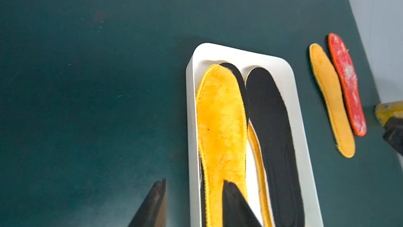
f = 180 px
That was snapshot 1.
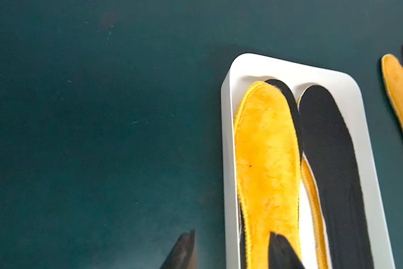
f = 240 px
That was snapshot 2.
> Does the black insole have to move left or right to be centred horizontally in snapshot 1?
left
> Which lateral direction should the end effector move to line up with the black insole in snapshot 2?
right
